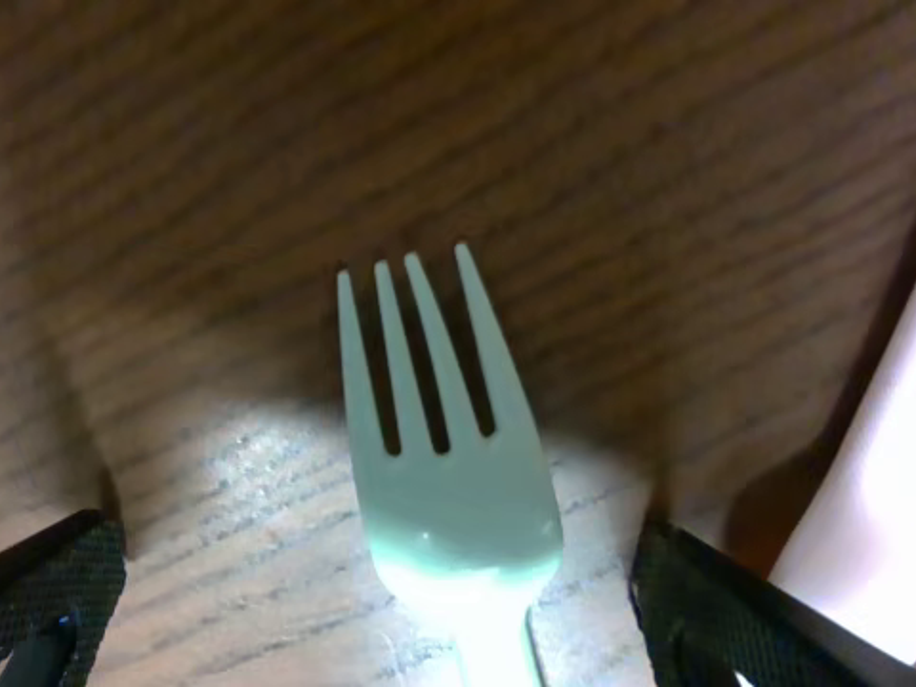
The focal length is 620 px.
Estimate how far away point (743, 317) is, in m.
0.080
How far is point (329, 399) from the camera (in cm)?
8.8
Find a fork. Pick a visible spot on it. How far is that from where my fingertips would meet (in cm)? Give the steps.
Where the fingertips would meet: pixel (372, 568), depth ≈ 9.5 cm
Fork: pixel (458, 506), depth ≈ 8.1 cm
Forward = object depth - fingertip depth = 8.1 - 9.5 = -1.4 cm
Right of the fingertips ≈ 1.1 cm
Down from the fingertips ≈ -1.3 cm
Distance = sqrt(forward^2 + right^2 + down^2) = sqrt((-1.4)^2 + 1.1^2 + (-1.3)^2) = 2.2 cm
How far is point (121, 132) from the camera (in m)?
0.075
